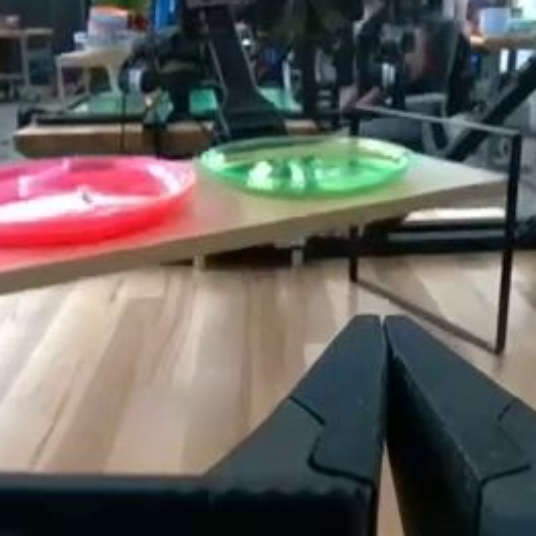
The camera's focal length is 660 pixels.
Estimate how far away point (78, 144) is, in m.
1.668
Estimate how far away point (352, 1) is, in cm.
44.7
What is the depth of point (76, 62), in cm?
206.8
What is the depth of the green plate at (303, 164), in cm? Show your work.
Real size: about 14.8 cm
Edge pixels: (203, 167), (406, 167)
Apparent size = 406 - 203 = 203 px
Depth = focal length * real size / apparent size = 660 * 14.8 / 203 = 48.1 cm
